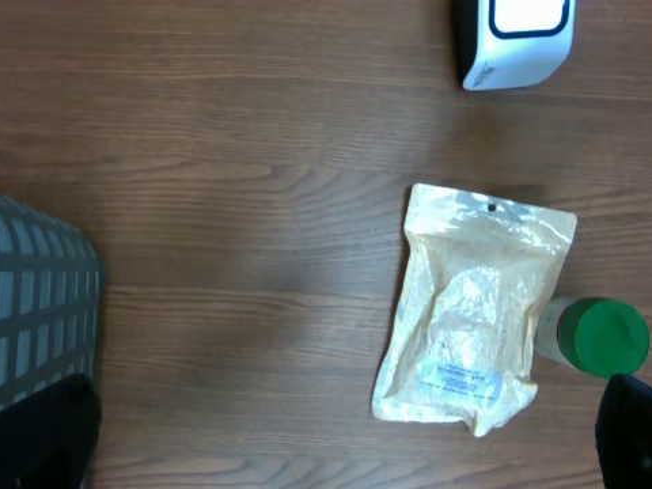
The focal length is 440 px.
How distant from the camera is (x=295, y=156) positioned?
43.3 centimetres

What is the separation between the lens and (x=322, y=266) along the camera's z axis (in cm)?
43.1

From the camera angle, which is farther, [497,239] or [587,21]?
[587,21]

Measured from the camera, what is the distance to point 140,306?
16.43 inches

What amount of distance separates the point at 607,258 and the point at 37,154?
575 millimetres

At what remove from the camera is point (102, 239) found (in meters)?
0.42

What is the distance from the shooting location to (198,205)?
1.394ft

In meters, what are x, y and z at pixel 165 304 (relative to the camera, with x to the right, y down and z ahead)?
(-0.153, 0.058, 0.419)

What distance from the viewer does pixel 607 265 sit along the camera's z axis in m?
0.45

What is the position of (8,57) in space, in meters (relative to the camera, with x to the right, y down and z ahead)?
(-0.305, -0.179, 0.418)

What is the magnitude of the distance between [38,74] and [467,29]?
41.1 cm

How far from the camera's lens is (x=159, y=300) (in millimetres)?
419

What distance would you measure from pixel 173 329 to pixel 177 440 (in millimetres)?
106

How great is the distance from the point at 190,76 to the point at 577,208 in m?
0.41

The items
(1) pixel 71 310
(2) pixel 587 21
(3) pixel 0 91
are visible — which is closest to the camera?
(1) pixel 71 310

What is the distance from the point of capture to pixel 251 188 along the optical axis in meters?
0.43

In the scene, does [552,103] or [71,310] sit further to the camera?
[552,103]

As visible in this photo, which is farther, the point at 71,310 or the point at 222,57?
the point at 222,57

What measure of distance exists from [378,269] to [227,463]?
23.6 centimetres

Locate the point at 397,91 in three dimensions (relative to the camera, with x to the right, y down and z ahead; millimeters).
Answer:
(72, -153, 443)

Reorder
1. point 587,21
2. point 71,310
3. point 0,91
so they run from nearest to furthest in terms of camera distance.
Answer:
point 71,310 < point 0,91 < point 587,21

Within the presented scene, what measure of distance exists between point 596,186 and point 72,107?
0.53 metres

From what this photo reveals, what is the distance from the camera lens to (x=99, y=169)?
0.42 m
